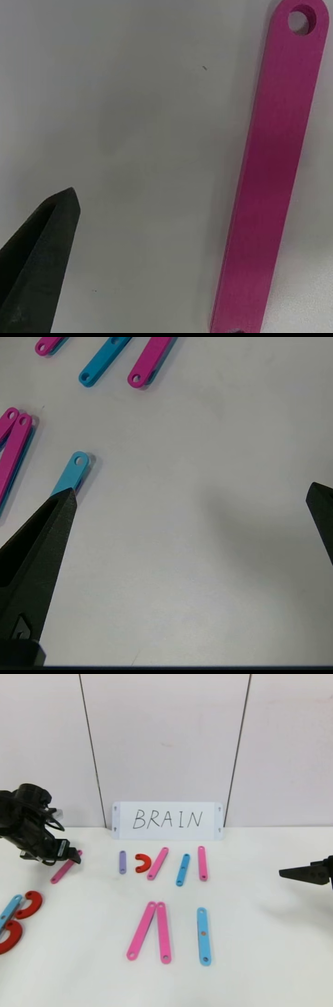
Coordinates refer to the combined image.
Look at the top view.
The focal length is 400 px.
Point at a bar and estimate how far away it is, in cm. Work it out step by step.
Pixel: (268, 183)
Edge pixels: (241, 170), (294, 181)
Apparent size = √((294 − 241)² + (181 − 170)²) = 54 px
True size ≈ 1.9 cm
Distance from the camera = focal length × true size ÷ apparent size = 400 × 1.9 ÷ 54 = 14.1 cm
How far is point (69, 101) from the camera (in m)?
0.137
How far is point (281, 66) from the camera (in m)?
0.126
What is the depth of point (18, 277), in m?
0.085
